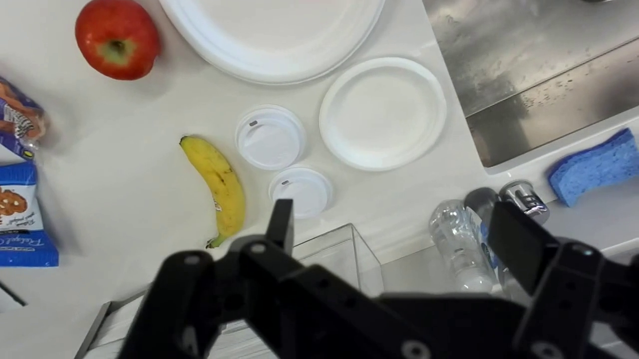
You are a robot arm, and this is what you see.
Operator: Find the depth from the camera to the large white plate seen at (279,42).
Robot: 39.0 cm
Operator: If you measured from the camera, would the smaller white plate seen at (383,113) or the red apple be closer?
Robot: the red apple
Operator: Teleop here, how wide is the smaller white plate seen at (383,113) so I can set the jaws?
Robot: 14.9 cm
